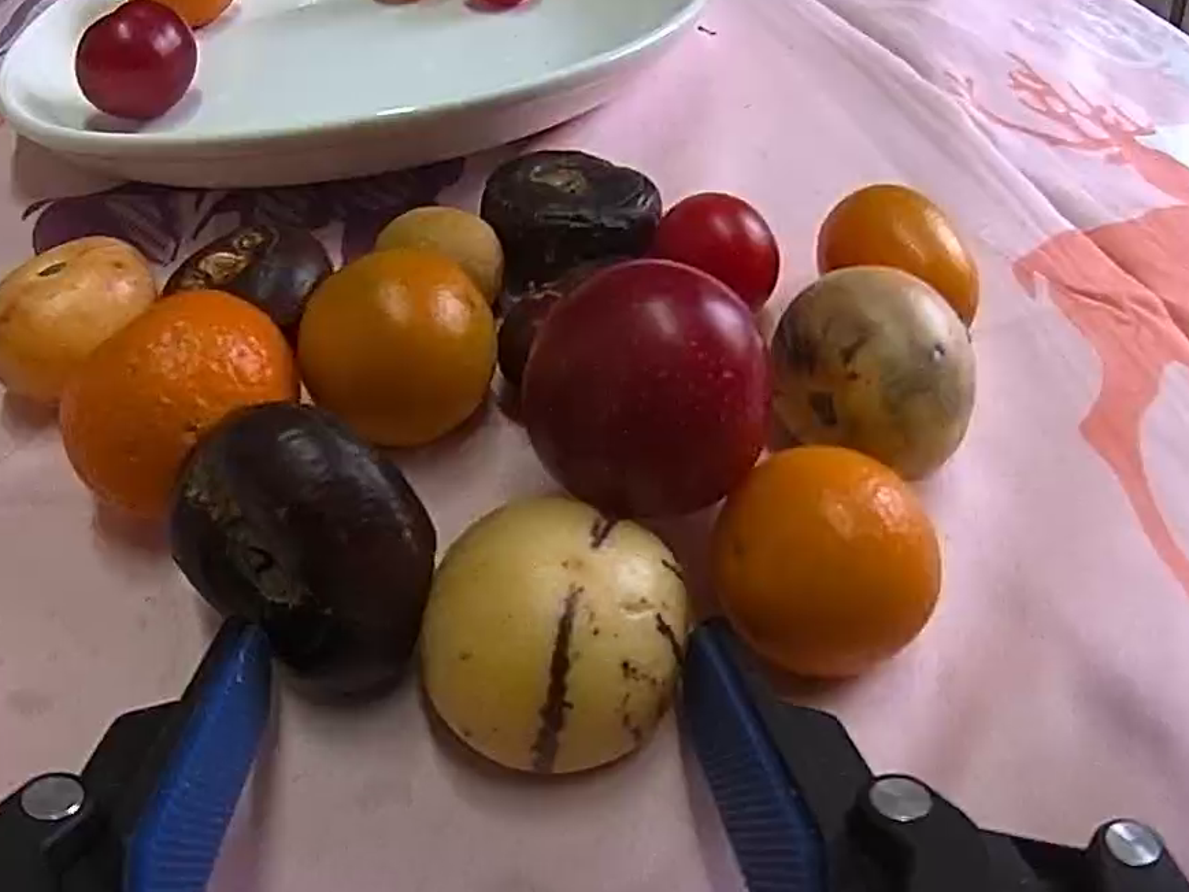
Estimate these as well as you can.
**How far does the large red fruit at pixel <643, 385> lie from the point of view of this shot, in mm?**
114 mm

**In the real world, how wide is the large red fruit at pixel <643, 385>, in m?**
0.039 m

